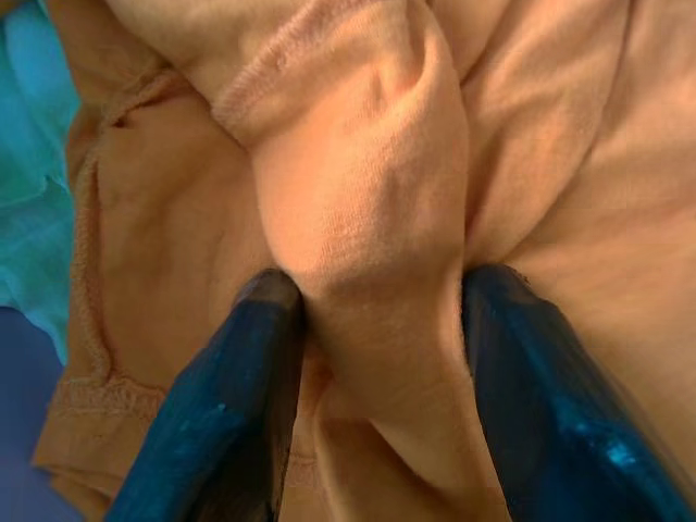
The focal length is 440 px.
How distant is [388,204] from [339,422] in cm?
5.0

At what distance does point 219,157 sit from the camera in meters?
0.10

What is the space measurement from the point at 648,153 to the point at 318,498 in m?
0.10

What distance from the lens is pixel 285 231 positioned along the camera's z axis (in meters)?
0.08

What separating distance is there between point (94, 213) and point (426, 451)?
3.80 inches

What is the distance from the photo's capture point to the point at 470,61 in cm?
8.4

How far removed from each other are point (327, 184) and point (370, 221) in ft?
0.03

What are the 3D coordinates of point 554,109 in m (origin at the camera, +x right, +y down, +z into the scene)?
(0.041, -0.029, 0.088)

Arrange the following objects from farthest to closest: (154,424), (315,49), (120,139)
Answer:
(120,139)
(315,49)
(154,424)

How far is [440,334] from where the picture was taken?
3.33 inches

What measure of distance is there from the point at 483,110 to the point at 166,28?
62mm

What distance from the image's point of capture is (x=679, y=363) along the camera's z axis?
83 mm

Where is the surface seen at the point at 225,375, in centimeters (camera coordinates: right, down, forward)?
(-1.7, 1.7, 6.1)

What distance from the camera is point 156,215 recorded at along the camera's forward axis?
0.10 metres

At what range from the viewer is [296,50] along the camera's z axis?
84 mm

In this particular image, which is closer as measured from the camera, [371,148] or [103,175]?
[371,148]

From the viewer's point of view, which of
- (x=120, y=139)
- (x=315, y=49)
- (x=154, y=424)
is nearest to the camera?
(x=154, y=424)

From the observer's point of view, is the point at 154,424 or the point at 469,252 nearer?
the point at 154,424

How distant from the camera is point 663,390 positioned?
3.36 inches

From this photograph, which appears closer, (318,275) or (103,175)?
(318,275)

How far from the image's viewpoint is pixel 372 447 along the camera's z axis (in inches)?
3.82

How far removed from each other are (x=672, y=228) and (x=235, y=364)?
8.7 centimetres

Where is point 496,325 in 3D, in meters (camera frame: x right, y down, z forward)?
(0.024, 0.012, 0.073)
